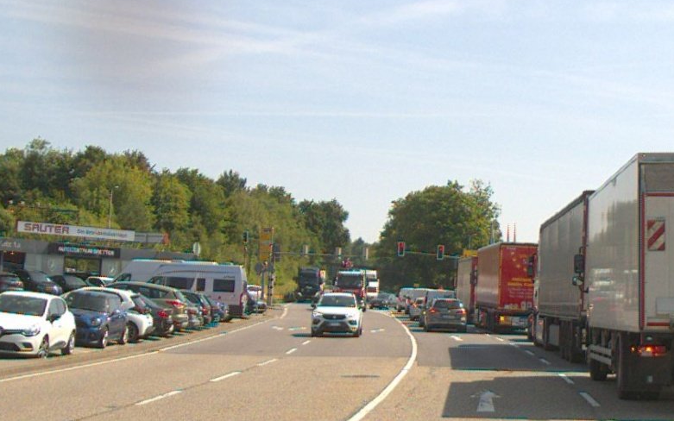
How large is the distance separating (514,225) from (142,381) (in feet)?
126

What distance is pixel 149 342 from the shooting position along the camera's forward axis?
41.4m

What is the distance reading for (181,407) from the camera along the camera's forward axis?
20207 mm

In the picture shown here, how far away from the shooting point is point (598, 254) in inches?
1052

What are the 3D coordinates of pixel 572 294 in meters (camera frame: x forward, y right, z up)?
(35.56, 6.05, -2.06)

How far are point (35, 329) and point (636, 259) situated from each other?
52.9 feet

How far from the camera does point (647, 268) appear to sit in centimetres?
2019

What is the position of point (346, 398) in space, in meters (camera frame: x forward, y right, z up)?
(22.07, 0.15, -2.85)

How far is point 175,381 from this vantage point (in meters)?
26.4

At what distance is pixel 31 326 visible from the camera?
31.6 m

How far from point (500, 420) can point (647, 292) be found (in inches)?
135

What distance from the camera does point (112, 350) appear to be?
3620cm

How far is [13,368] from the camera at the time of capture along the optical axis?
27.4 meters

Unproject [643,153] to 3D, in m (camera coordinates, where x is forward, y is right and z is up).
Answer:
(20.39, 4.49, 0.80)

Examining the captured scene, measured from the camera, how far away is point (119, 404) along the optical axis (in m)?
21.4
